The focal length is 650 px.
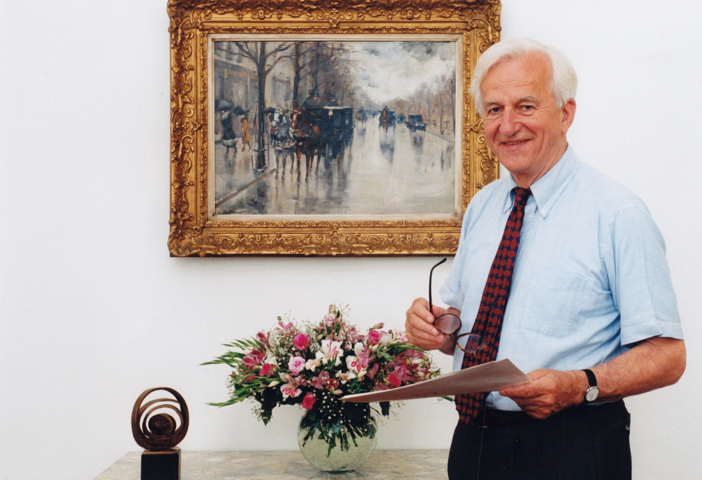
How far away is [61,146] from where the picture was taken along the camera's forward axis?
2.60 meters

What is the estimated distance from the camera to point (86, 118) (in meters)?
2.60

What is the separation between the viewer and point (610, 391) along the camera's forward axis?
1.38 metres

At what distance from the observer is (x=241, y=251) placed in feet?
8.36

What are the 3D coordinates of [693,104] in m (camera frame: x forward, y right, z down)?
(2.58, 1.36, -0.54)

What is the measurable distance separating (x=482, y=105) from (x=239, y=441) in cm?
165

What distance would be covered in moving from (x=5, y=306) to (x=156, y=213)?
69cm

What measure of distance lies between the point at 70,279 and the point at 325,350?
1.16 meters

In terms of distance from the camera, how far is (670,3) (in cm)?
259

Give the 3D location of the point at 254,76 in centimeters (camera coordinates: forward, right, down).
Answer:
(257, -38, -64)

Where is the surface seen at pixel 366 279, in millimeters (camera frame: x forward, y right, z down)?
(2597, 62, 159)

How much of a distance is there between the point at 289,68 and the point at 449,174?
755 millimetres

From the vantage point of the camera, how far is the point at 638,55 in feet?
8.47

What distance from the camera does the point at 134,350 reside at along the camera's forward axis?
8.50 ft

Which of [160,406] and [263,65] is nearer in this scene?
[160,406]

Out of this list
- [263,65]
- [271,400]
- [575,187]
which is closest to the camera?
[575,187]

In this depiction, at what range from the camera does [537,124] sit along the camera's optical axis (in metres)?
1.60

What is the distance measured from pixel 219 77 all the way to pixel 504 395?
1.76 m

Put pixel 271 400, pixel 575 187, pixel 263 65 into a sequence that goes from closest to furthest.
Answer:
pixel 575 187 < pixel 271 400 < pixel 263 65

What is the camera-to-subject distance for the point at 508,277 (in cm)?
161

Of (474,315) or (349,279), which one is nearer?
(474,315)

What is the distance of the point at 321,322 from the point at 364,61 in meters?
1.06
